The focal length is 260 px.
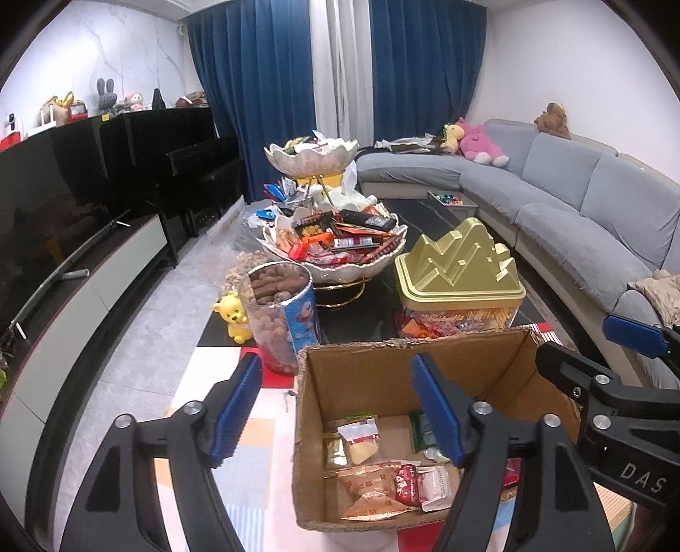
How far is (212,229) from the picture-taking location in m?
0.409

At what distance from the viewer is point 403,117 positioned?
2108mm

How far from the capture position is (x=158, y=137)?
131.5 centimetres

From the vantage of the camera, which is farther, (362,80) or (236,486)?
(362,80)

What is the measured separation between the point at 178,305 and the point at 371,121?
2.280 m

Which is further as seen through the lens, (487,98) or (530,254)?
(487,98)

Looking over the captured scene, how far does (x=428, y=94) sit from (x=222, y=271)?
267.2 centimetres

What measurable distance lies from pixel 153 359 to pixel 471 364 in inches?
45.54

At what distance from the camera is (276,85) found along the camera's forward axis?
183.6 centimetres

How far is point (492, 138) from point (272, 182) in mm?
2210

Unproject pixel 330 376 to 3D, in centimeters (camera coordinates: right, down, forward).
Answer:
(-0.7, 8.2, 23.6)

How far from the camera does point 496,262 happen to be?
331 millimetres

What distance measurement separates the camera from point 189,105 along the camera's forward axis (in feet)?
5.456

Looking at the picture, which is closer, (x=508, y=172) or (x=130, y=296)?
(x=130, y=296)

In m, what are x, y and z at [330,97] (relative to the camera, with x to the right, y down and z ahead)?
(-0.062, -1.765, 1.937)

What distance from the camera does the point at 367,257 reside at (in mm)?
453

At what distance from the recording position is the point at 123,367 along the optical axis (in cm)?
83.9
